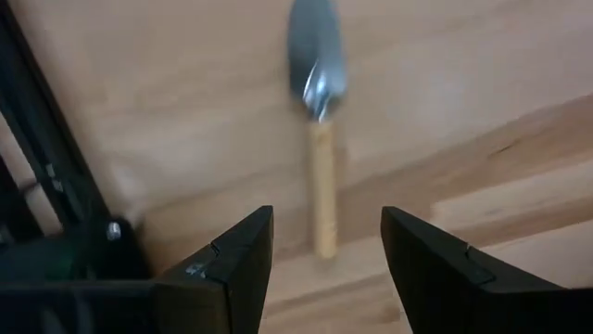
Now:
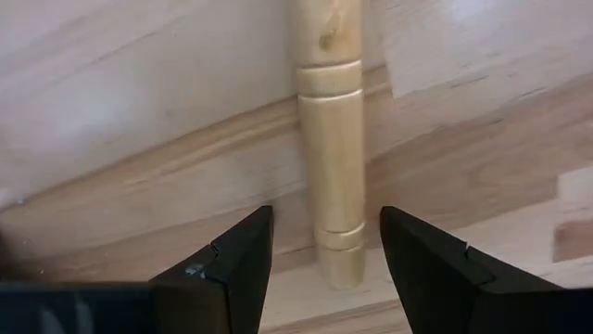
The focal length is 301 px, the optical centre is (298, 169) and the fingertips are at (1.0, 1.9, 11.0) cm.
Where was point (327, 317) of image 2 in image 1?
[319, 293]
